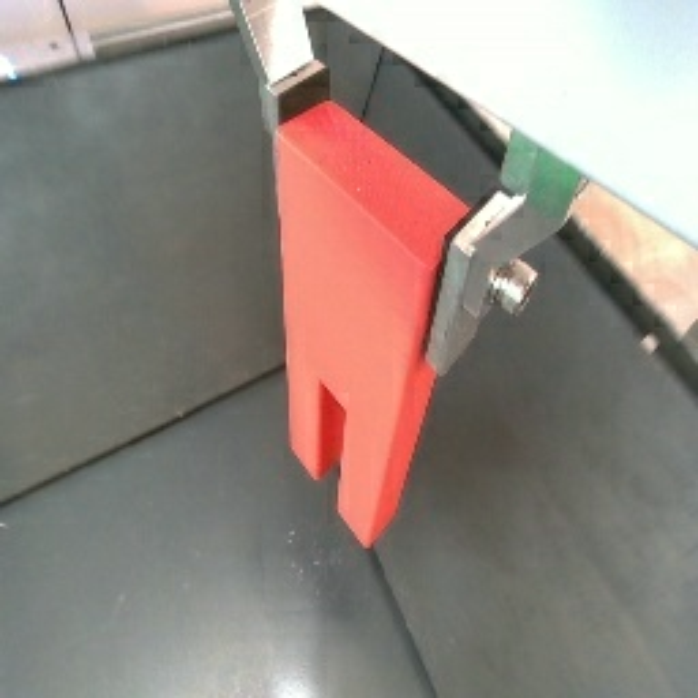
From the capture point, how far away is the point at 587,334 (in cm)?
24.9

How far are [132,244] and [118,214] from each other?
0.019 meters

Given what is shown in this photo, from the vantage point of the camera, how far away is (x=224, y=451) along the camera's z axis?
0.354 meters

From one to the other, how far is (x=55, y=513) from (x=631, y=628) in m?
0.384

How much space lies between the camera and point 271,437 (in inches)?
14.25

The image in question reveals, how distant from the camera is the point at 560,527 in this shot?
0.800 ft

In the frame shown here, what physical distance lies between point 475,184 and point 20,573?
391mm

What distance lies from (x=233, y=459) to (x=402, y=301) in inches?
10.39

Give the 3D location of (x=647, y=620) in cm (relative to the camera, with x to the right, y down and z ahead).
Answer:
(15.6, 10.3, 21.6)

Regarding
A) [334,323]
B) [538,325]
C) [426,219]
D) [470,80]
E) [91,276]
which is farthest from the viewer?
[91,276]

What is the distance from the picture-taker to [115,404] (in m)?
0.339

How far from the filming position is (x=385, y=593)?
12.17 inches

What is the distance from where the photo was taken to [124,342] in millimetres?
335

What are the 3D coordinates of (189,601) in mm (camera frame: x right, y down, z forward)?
(-107, 133, 301)

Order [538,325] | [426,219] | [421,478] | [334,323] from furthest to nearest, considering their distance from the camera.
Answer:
1. [421,478]
2. [538,325]
3. [334,323]
4. [426,219]

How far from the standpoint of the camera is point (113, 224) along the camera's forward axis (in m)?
0.322

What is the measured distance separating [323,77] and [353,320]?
62mm

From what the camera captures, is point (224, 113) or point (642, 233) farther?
point (642, 233)

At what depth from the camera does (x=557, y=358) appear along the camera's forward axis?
257 mm

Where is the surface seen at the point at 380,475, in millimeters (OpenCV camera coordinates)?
(17, 39, 179)

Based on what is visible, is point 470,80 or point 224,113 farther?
point 224,113

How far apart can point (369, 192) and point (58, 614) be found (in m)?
0.316

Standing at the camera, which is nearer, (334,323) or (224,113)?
(334,323)
